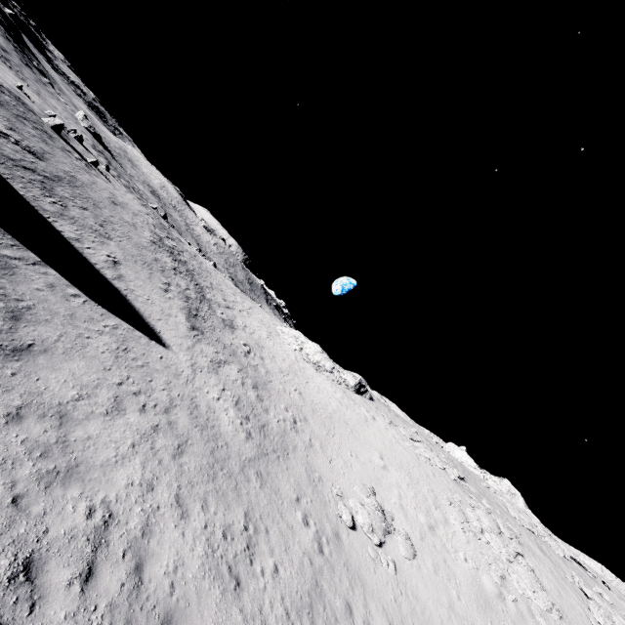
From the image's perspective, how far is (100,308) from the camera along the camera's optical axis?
47.3 ft

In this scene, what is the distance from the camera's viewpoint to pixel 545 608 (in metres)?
18.9

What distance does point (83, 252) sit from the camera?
1684 cm

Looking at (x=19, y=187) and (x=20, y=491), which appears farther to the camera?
(x=19, y=187)

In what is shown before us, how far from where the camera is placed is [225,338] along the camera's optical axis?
972 inches

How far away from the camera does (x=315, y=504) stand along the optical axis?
49.9 feet

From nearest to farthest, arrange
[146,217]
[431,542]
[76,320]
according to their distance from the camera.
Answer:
[76,320]
[431,542]
[146,217]

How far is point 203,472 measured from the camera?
11320mm

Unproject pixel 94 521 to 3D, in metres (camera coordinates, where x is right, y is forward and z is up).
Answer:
(-4.95, 7.09, -4.75)

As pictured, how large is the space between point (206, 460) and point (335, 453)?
37.9ft

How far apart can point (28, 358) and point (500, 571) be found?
1062 inches

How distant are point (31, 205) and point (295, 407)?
1959cm

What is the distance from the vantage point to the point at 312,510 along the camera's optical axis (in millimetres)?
14625

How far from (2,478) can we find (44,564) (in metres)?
1.97

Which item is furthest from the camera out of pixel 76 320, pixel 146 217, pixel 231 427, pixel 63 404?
pixel 146 217

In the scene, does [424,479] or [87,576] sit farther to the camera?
[424,479]

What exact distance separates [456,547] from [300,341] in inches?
971

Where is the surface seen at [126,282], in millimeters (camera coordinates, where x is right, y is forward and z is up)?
(-10948, 18391, 1753)

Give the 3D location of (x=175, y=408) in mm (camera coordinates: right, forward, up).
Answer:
(-5773, 13148, -4047)

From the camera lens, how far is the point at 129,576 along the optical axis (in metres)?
6.73

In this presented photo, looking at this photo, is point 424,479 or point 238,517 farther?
point 424,479

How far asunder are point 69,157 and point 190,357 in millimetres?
22252

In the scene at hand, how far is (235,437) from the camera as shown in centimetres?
1498
